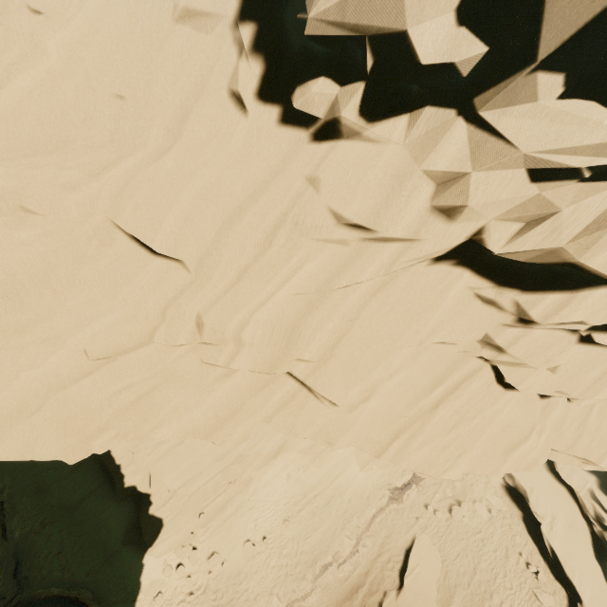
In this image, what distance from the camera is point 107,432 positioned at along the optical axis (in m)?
6.87

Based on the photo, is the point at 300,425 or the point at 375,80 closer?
the point at 375,80

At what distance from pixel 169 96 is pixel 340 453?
22715 mm

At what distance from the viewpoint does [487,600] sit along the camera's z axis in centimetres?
1773

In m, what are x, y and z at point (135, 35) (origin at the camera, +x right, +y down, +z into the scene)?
(-3.43, -5.47, 6.19)

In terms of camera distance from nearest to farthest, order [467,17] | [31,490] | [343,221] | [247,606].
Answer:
[467,17]
[343,221]
[247,606]
[31,490]

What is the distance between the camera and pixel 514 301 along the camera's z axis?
6871 millimetres

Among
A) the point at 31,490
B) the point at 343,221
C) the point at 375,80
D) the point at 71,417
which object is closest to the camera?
the point at 375,80

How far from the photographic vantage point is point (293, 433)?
26.6 feet

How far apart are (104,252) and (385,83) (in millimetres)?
6990

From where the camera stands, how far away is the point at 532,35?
3.76 m

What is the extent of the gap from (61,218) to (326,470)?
71.7ft

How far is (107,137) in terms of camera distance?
689 cm

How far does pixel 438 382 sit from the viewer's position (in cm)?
920

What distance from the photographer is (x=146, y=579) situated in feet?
58.5

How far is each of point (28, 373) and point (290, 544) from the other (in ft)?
65.3

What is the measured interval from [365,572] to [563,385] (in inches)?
686

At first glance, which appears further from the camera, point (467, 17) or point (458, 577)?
point (458, 577)

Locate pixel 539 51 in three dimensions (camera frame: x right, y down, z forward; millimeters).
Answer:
(2986, -3191, 3846)

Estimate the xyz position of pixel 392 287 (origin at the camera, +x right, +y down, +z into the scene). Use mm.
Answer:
(2014, -355, 6895)

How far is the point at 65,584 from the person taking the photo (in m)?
17.2

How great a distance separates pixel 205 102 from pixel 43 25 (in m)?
3.37

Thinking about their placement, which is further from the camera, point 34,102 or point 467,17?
point 34,102
